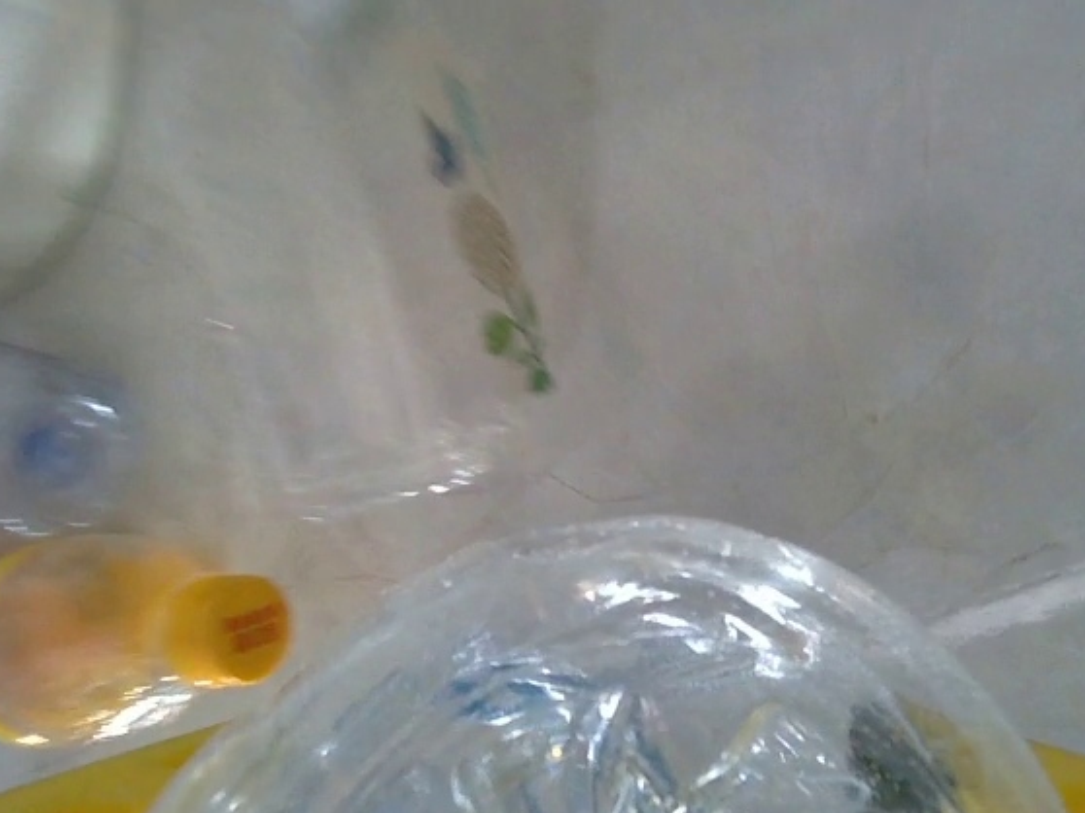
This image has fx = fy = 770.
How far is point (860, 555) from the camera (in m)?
0.171
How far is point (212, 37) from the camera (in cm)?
20.9
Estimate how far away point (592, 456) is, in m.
0.192
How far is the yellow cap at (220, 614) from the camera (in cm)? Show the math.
Real size ≈ 2.9 cm
Opposite edges: (220, 574), (220, 685)
Size in the image = 685 - 574 = 111 px
Distance from the camera = focal length · real size / size in the image = 770 · 2.9 / 111 = 20.1 cm
